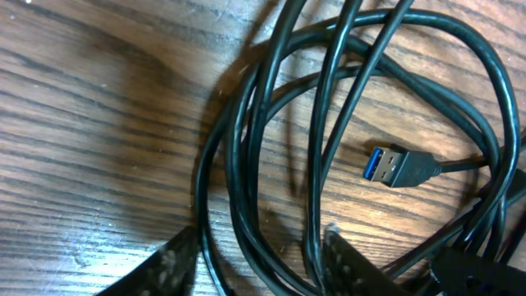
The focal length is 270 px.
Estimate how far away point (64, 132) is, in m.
0.08
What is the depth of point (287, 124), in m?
0.10
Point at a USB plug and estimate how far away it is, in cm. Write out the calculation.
Location: (399, 167)
Edge pixels: (398, 187), (407, 150)
Size in the image = √((407 - 398)² + (187 - 150)²) = 38 px
Physical size ≈ 1.6 cm
Distance from the camera = focal length · physical size / size in the image = 270 · 1.6 / 38 = 11.4 cm
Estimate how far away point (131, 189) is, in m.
0.09
